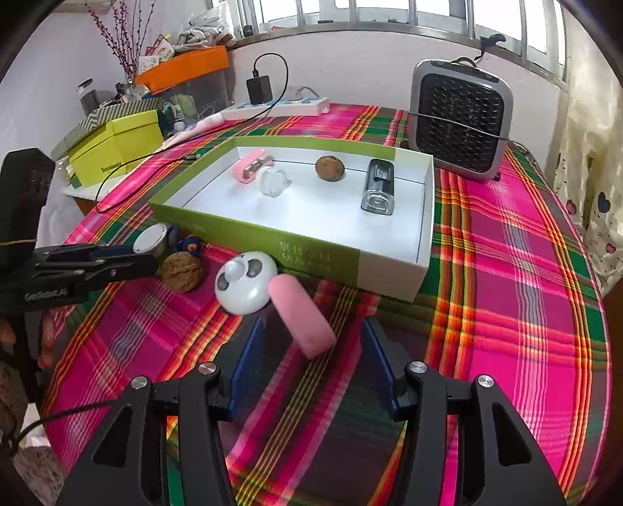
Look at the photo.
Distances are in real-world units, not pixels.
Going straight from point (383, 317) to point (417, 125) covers 214 millimeters.
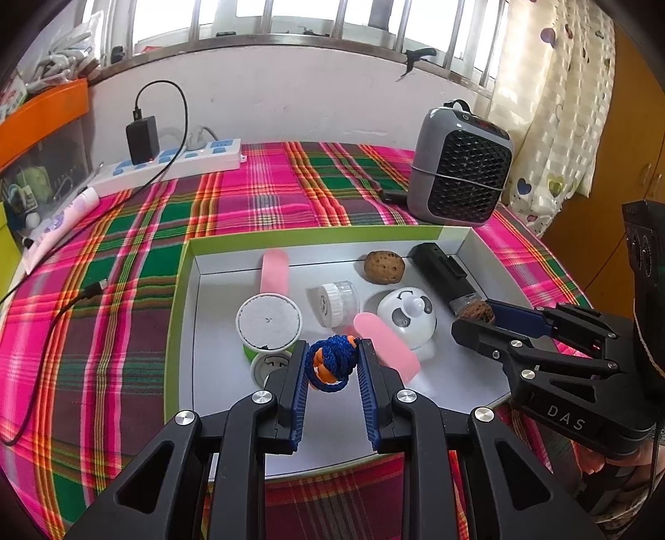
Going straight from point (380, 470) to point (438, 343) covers 94 millimeters.
